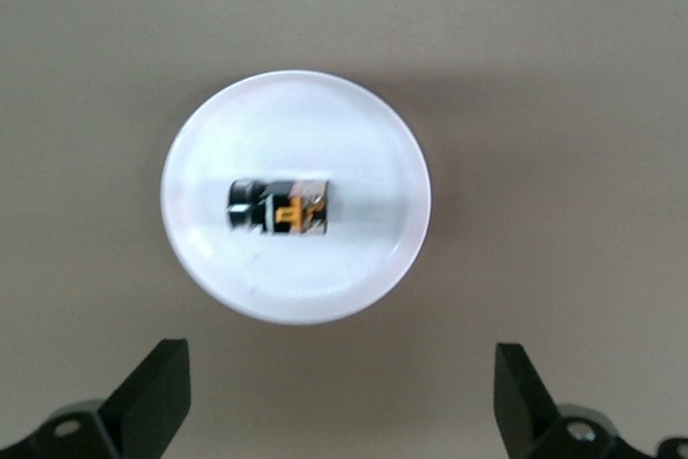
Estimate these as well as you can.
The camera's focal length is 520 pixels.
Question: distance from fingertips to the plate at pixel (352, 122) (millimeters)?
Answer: Around 220 millimeters to the plate at pixel (352, 122).

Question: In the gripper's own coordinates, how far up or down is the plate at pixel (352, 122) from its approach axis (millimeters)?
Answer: It's 66 millimeters up.

